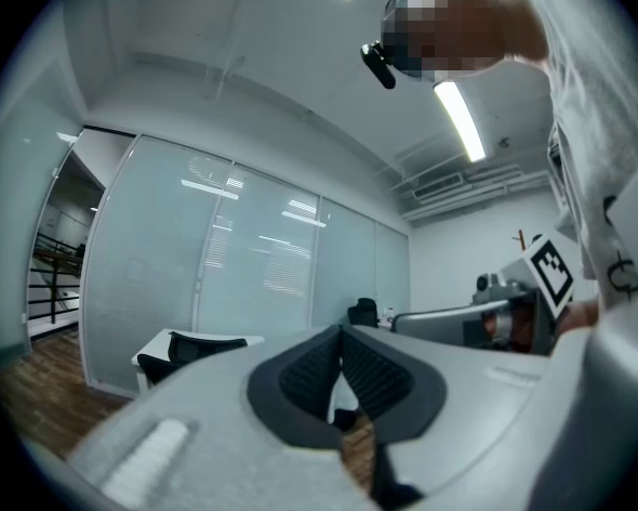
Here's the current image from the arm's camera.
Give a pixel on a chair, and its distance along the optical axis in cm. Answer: <202, 351>, 56 cm
